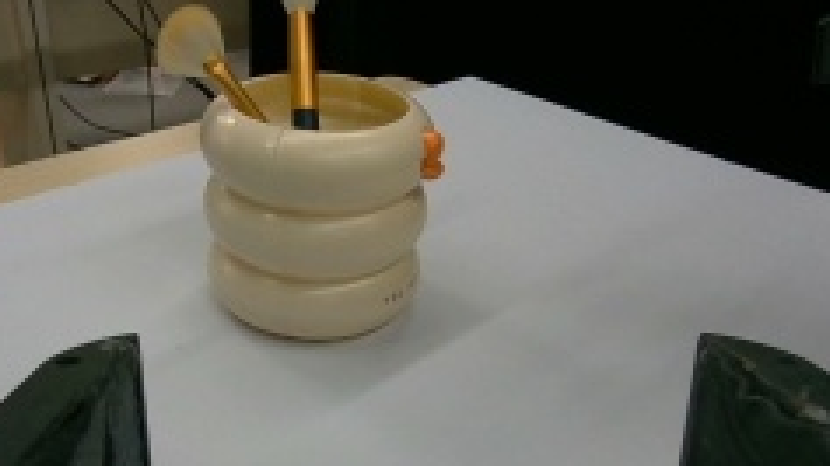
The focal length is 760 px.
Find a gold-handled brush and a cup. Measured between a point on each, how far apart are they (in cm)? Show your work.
Gold-handled brush: at (190, 40), depth ≈ 30.6 cm
Cup: at (313, 194), depth ≈ 30.2 cm
Difference across the image ≈ 8.1 cm
Depth difference = 30.6 − 30.2 = 0.4 cm
Total distance = √(difference across the image² + depth difference²) = √(8.1² + 0.4²) = 8.1 cm
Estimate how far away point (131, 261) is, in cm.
40.3
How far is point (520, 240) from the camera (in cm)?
44.8
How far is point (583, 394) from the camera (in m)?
0.331
